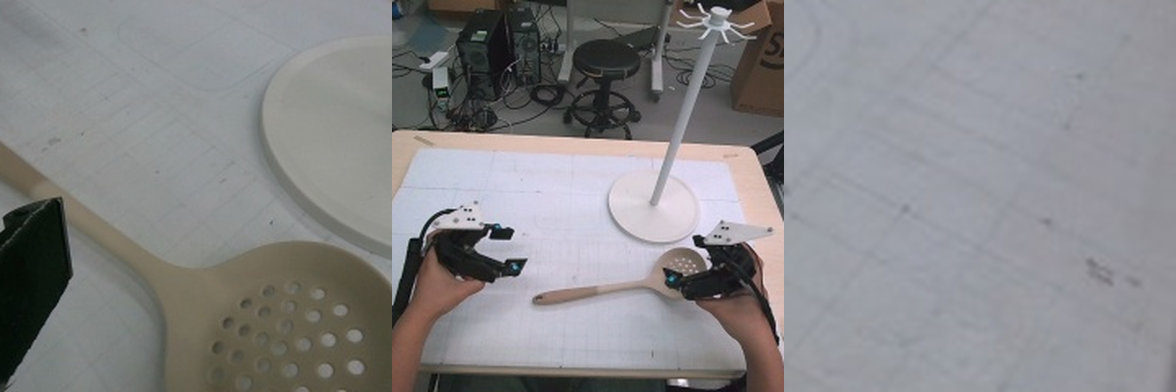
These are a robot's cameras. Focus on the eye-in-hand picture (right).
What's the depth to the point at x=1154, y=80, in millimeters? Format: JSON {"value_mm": 299}
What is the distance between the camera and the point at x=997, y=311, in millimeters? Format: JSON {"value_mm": 220}
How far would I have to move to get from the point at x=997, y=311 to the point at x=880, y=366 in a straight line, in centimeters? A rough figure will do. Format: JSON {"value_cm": 4}
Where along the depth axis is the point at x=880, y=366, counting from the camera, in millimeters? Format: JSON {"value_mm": 203}
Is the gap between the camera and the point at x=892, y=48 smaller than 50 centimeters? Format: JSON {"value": true}
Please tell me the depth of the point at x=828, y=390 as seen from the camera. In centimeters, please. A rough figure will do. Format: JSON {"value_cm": 20}
